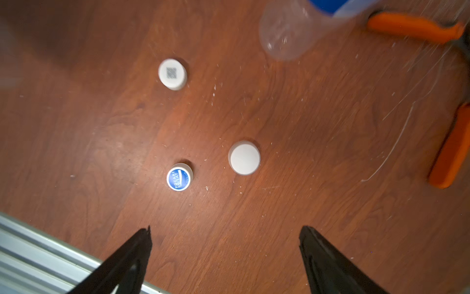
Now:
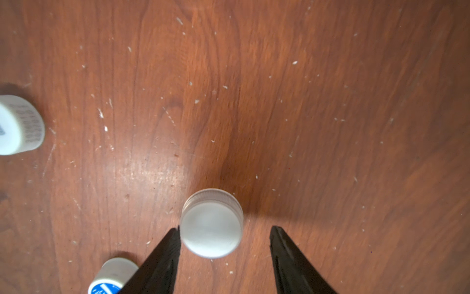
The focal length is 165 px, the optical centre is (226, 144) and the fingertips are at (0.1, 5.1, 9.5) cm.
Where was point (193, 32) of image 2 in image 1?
[267, 72]
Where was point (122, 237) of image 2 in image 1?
[193, 152]
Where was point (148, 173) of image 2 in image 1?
[222, 123]
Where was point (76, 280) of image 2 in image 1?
[152, 170]
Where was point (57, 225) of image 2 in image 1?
[161, 133]
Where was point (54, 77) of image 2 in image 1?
[202, 64]
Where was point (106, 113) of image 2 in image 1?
[217, 88]
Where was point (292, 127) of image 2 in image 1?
[293, 126]
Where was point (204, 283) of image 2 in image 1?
[223, 195]
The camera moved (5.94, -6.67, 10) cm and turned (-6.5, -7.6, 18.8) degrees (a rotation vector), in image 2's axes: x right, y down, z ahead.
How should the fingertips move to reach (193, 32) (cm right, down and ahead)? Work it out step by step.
In image 1: (267, 72)
Lens distortion: small
Without the rotation = (267, 72) rotated by (6.5, 7.6, -18.8) degrees = (263, 31)
Shift in x = 263 - 193 = 70 px
Pixels from centre = 263 - 226 = 37 px
Depth = (focal length · move right - pixels from centre · move ahead) / shift = (165 · 5.94 - 37 · 10) / 70 = (980.1 - 370) / 70 = 610.1 / 70 = 8.7 cm
Right of the camera ≈ -1.8 cm
Down from the camera ≈ -5.5 cm
From the fingertips = (right, down, depth) - fingertips = (-1.8, -5.5, 8.7) - (0.1, 5.1, 9.5) = (-1.9, -10.6, -0.8) cm
Is that point where the fingertips would close? no
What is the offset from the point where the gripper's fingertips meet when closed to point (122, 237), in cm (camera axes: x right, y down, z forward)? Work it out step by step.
In image 1: (193, 152)
Lens distortion: small
Without the rotation = (193, 152) rotated by (6.5, 7.6, -18.8) degrees = (216, 140)
Shift in y = 140 - 237 = -97 px
Pixels from centre = 140 - 144 = -4 px
Depth = (focal length · move down - pixels from centre · move ahead) / shift = (165 · (-6.67) - (-4) · 10) / (-97) = (-1100.55 - (-40)) / (-97) = -1060.55 / (-97) = 10.9 cm
Right of the camera ≈ -6.9 cm
Down from the camera ≈ 5.8 cm
From the fingertips = (right, down, depth) - fingertips = (-6.9, 5.8, 10.9) - (0.1, 5.1, 9.5) = (-7.0, 0.7, 1.4) cm
Is that point where the fingertips would close? no
